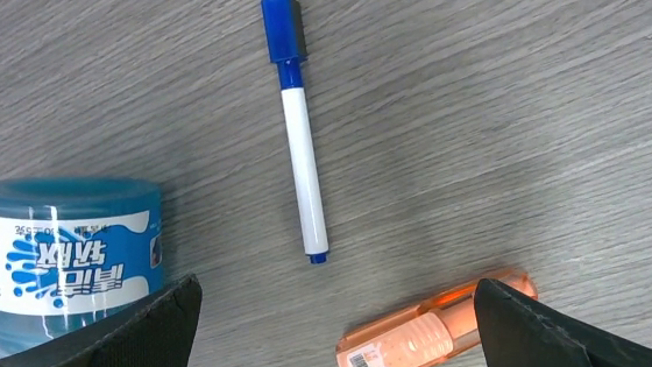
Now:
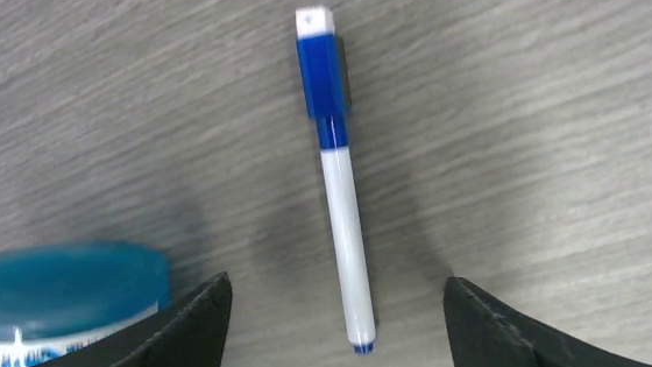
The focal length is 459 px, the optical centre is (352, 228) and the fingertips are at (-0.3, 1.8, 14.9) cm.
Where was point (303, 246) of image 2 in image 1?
[271, 175]
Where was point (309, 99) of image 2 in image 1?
[271, 51]
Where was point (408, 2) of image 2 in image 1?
out of view
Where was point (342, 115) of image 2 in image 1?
[298, 62]
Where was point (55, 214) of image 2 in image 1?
[73, 156]
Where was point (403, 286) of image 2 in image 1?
[351, 206]
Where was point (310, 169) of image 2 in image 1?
[276, 110]
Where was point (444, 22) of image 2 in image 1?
out of view
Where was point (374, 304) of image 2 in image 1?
[328, 224]
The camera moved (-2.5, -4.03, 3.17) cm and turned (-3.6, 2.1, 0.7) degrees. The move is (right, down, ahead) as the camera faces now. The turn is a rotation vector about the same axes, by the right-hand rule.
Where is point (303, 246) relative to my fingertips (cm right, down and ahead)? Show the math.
Same point in image 1: (271, 175)
Lens distortion: small
With the camera's turn undone = (271, 175) rotated by (3.6, -2.1, -0.7) degrees = (252, 146)
Parallax in y = 146 - 246 = -100 px
Pixels from centre = 146 - 228 = -82 px
Depth = (focal length * move down - pixels from centre * move ahead) / parallax = (459 * (-4.03) - (-82) * 3.17) / (-100) = (-1849.77 - (-259.94)) / (-100) = -1589.83 / (-100) = 15.9 cm
Right of the camera = (x - centre x) * depth / focal length = (303 - 352) * 15.9 / 459 = -1.7 cm
Down from the camera = (y - centre y) * depth / focal length = (246 - 228) * 15.9 / 459 = 0.6 cm
Offset = (right, down, depth) - fingertips = (-1.7, 0.6, 15.9) - (-0.3, 1.8, 14.9) = (-1.4, -1.2, 1.0) cm
Between the fingers? no
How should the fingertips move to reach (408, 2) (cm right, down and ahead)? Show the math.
Same point in image 1: out of view, so can't triangulate
Estimated depth: about 13.2 cm
Right of the camera = (x - centre x) * depth / focal length = (408 - 352) * 13.2 / 459 = 1.6 cm
Down from the camera = (y - centre y) * depth / focal length = (2 - 228) * 13.2 / 459 = -6.5 cm
Offset = (right, down, depth) - fingertips = (1.6, -6.5, 13.2) - (-0.3, 1.8, 14.9) = (1.9, -8.3, -1.7) cm
Between the fingers? no
